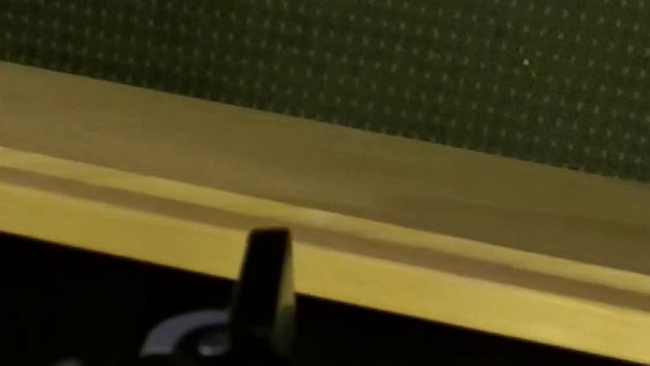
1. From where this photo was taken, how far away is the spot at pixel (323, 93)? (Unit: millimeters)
1047
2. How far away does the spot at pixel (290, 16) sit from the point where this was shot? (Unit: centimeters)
103.1
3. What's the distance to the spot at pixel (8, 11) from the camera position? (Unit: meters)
1.093
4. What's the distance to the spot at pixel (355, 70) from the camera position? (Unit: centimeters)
103.3
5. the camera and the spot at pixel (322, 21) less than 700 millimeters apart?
nope
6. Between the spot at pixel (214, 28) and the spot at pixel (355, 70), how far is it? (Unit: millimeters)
180
